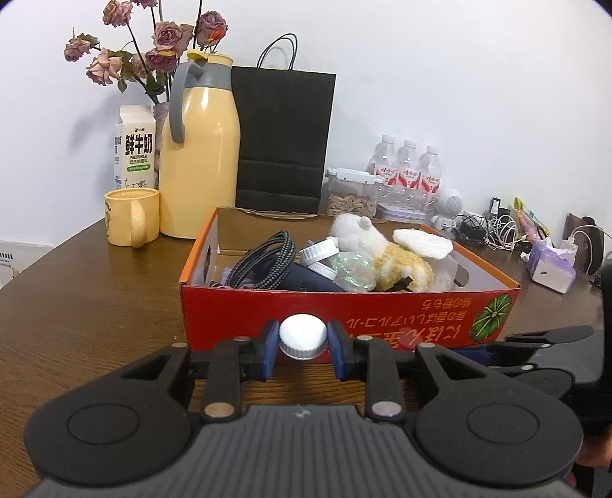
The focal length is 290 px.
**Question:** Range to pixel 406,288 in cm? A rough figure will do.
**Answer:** approx. 25 centimeters

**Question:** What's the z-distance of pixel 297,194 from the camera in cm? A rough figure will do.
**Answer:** approx. 58 centimeters

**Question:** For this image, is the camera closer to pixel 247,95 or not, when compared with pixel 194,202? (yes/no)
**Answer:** no

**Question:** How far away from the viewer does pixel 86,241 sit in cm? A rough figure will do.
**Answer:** approx. 38 centimeters

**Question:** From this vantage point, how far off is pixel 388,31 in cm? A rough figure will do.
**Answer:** approx. 55 centimeters

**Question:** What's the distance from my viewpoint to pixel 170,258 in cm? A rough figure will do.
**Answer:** approx. 37 centimeters

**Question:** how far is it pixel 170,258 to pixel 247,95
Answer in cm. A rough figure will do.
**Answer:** approx. 36 centimeters

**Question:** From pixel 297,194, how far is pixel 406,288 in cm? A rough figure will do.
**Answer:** approx. 38 centimeters

